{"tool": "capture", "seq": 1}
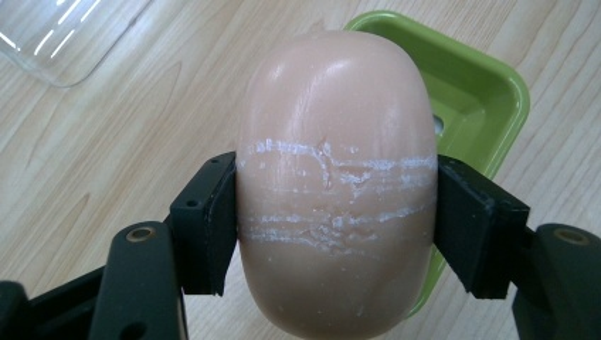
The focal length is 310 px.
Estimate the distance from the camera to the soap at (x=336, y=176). about 0.07 m
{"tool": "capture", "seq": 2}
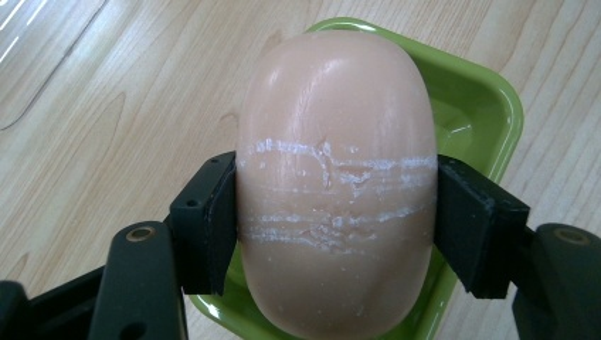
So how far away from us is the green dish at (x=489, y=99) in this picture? about 0.11 m
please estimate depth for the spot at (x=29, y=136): about 0.17 m
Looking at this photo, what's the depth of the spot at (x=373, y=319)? about 0.08 m
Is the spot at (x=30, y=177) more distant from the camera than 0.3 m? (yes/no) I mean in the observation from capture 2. no
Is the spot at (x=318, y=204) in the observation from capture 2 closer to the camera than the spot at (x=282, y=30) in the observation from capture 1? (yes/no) yes
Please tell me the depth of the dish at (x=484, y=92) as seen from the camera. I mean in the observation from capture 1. about 0.15 m
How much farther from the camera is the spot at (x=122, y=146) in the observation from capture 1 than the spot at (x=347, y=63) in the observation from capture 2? 0.11 m
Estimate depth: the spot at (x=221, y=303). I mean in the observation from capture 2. about 0.11 m
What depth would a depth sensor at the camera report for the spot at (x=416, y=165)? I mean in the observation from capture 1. about 0.08 m
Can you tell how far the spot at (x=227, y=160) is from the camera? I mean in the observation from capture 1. about 0.09 m
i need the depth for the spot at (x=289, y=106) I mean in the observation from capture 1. about 0.08 m
